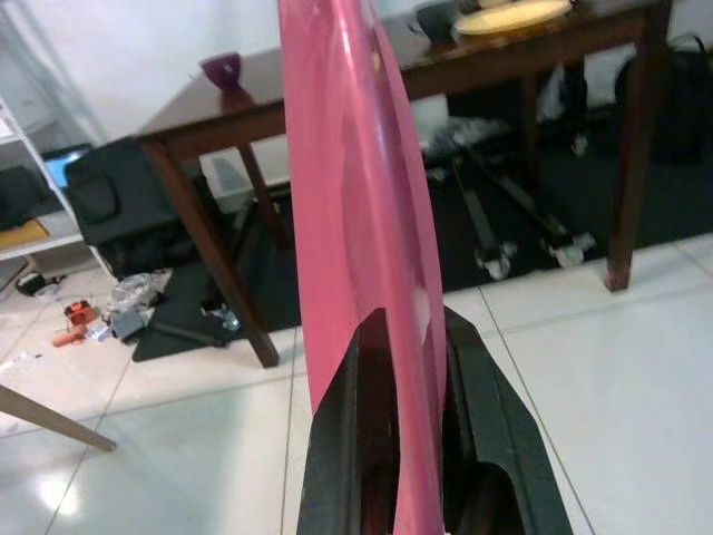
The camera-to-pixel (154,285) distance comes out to 62 inches.
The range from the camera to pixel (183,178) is 34 inches.
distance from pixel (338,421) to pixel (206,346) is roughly 51 inches
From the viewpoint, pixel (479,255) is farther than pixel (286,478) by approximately 11 inches.
